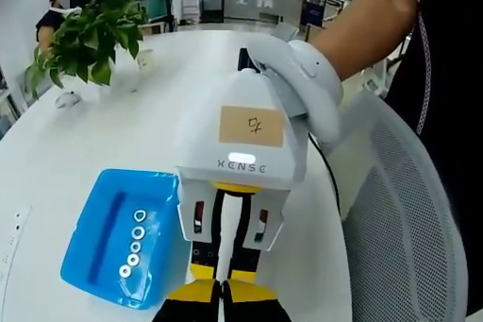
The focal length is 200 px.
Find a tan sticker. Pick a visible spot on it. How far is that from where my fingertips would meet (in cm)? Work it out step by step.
Where the fingertips would meet: at (225, 282), depth ≈ 11.6 cm
Tan sticker: at (244, 125), depth ≈ 7.5 cm
Forward = object depth − fingertip depth = 7.5 − 11.6 = -4.1 cm
Right of the fingertips ≈ 0.6 cm
Down from the fingertips ≈ -8.4 cm
Straight-line distance = √(forward² + right² + down²) = √((-4.1)² + 0.6² + (-8.4)²) = 9.4 cm
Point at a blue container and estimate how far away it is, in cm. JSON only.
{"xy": [101, 241], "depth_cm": 24.0}
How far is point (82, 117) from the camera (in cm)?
44.3
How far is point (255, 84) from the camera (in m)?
0.075
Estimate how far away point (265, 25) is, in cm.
415.1
